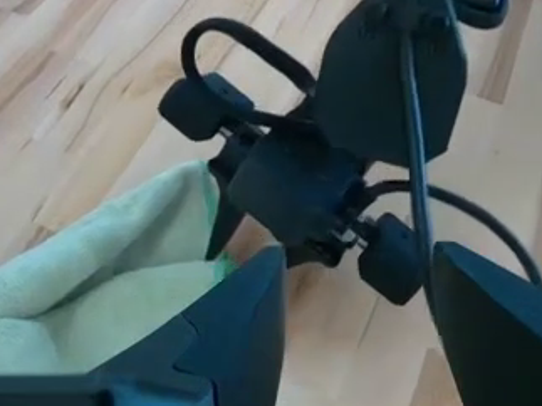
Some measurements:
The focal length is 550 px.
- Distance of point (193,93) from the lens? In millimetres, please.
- 313 mm
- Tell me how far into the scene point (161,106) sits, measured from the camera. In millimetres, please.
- 317 mm
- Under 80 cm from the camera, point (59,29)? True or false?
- true
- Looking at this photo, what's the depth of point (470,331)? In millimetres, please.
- 85 mm
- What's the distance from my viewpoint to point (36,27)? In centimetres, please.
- 51 cm
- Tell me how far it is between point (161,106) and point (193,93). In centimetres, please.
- 2 cm
